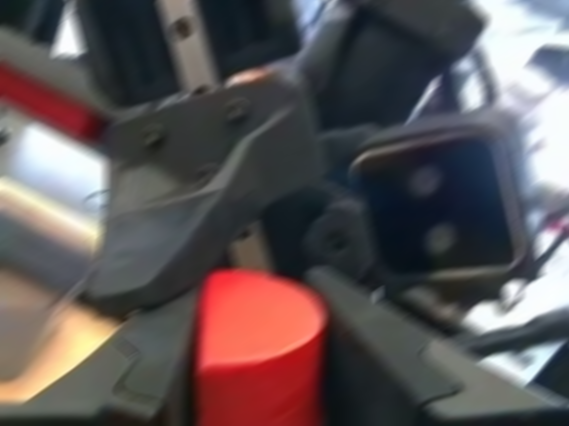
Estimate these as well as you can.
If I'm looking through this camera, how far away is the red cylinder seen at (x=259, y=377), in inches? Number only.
3.1
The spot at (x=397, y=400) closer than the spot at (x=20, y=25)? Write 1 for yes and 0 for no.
1
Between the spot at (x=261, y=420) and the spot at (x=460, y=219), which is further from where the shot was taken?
spot at (x=460, y=219)
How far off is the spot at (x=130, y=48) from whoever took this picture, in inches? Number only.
6.4
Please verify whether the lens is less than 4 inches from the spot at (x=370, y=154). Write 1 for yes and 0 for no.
0
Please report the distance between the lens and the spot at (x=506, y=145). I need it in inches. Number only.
6.6
